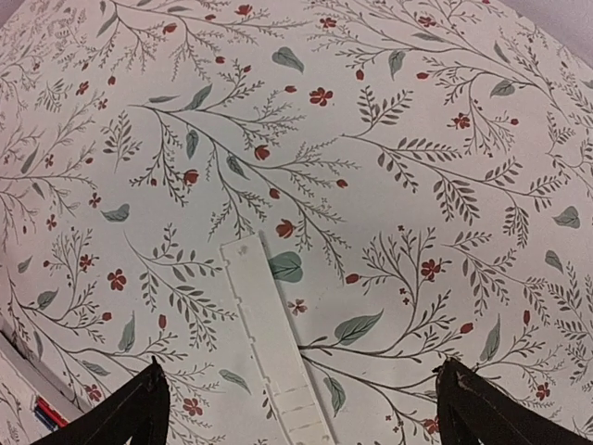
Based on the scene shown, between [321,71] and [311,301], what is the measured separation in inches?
6.55

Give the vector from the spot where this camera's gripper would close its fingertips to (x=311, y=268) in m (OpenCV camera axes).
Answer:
(0.007, -0.023, 0.100)

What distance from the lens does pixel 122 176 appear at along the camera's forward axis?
8.60 inches

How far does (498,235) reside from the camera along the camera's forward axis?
7.39 inches

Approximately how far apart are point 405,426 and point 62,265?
283 millimetres

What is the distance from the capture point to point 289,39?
0.762 ft

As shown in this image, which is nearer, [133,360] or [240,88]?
[133,360]

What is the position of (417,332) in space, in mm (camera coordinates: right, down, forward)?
(75, 70, 180)

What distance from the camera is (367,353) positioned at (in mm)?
180

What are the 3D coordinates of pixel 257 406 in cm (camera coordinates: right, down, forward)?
(-2.6, 11.9, 17.8)

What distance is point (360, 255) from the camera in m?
0.19

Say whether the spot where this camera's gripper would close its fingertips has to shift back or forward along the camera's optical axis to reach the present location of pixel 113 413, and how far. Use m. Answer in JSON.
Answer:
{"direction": "back", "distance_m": 0.033}

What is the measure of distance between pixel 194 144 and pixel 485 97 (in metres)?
0.23

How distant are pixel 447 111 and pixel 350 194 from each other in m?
0.10

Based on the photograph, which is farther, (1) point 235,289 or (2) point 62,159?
(2) point 62,159

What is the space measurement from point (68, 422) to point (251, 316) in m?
0.17

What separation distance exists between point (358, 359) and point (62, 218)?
0.25m

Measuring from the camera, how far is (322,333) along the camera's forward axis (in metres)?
0.18

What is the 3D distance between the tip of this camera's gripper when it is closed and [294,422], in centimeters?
11.1

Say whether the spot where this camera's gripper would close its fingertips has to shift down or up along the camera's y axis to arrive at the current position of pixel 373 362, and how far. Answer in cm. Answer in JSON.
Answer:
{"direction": "down", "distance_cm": 3.5}

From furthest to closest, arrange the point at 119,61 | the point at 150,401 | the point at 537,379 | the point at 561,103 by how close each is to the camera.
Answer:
the point at 119,61
the point at 561,103
the point at 537,379
the point at 150,401

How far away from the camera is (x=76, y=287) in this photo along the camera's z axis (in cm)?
20.3

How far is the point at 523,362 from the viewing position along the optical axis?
0.549ft

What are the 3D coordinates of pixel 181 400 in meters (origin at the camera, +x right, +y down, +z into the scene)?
(-0.079, 0.123, 0.181)

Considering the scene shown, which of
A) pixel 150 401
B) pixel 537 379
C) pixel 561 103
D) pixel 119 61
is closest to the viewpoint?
pixel 150 401

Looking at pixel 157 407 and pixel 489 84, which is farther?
pixel 489 84

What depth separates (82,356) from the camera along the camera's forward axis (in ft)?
0.63
